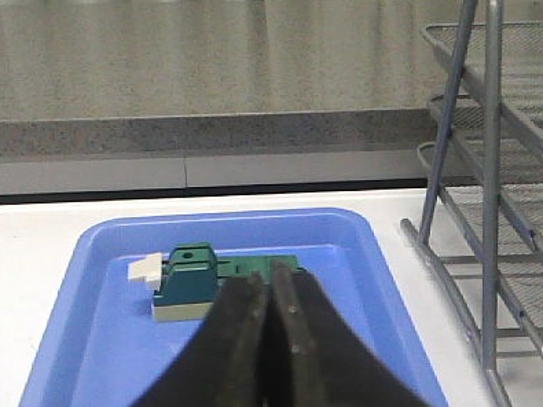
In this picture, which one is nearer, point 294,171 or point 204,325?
point 204,325

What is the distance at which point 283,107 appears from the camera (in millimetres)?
723

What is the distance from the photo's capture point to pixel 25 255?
64.9 centimetres

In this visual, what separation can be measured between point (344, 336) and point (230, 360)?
16 millimetres

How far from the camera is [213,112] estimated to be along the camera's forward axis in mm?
714

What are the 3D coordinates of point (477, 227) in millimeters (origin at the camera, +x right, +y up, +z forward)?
(161, -18, 531)

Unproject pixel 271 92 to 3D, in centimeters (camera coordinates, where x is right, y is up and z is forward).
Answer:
(0.0, 12.8, 77.1)

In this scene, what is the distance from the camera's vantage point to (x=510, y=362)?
505 mm

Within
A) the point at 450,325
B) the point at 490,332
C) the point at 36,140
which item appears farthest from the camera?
the point at 36,140

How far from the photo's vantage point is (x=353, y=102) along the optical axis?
2.419 ft

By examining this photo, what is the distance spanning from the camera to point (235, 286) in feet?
0.360

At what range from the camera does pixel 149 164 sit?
736 mm

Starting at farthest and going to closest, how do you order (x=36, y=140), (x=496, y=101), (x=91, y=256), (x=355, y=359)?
(x=36, y=140) → (x=91, y=256) → (x=496, y=101) → (x=355, y=359)

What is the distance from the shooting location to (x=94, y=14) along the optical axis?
115.6cm

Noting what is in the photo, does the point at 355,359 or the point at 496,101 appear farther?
the point at 496,101

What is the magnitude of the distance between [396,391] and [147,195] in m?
0.698

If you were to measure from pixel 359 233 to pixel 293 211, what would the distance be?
0.234ft

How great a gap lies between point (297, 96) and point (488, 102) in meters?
0.346

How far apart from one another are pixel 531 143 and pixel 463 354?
7.50 inches

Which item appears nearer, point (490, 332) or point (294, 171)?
point (490, 332)

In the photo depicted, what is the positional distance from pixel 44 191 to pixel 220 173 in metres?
0.195

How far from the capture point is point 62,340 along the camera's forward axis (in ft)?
1.613

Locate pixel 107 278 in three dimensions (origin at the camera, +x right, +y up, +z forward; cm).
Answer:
(-14.6, -6.6, 60.5)
